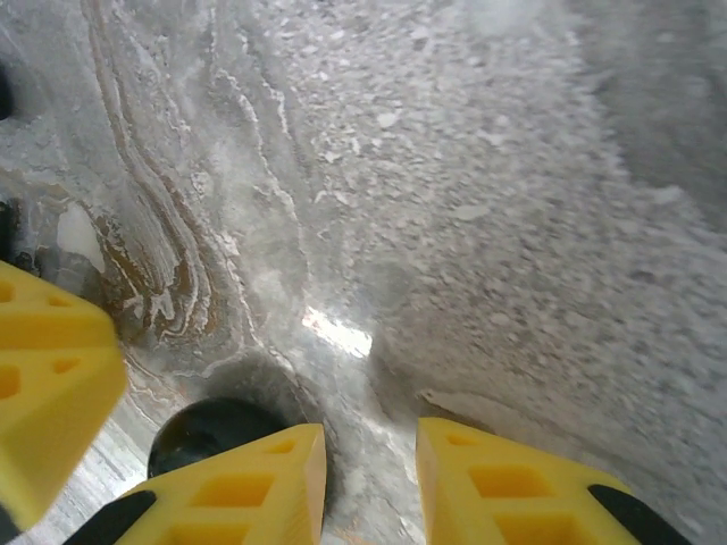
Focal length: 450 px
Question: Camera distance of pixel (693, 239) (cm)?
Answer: 6.6 centimetres.

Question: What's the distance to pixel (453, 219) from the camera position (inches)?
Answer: 3.2 inches.

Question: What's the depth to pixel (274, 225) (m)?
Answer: 0.099 metres.

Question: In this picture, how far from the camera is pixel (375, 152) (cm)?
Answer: 8.4 centimetres.

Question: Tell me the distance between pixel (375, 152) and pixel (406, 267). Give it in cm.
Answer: 2.3 centimetres.

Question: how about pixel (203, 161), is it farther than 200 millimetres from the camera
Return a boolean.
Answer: False

